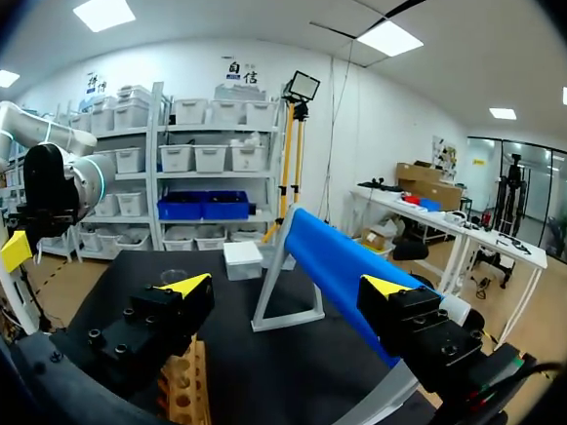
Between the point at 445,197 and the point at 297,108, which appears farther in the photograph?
the point at 445,197

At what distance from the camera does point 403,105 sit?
107.29 inches

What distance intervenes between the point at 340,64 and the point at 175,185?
268.3cm

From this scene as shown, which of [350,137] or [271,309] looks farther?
[350,137]

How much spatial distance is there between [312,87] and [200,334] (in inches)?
71.73

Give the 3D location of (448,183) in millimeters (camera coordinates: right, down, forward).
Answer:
(3721, -616, 3519)

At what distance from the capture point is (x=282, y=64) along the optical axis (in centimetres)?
206.2

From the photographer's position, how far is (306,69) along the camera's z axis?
85.01 inches

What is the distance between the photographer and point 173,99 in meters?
1.805

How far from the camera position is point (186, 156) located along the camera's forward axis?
155.7 centimetres

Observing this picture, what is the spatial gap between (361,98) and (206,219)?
259.2cm

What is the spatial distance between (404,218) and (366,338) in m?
3.289

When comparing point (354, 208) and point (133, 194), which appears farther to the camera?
point (354, 208)

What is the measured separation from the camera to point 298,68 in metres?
2.128

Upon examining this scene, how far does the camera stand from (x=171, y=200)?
5.908ft

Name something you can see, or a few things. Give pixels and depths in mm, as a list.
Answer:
- blue bar [342,271]: 197 mm

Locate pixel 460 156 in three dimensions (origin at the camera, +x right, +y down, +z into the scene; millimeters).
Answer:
(4344, -1338, 3529)

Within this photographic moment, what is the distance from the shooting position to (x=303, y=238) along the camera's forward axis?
287mm
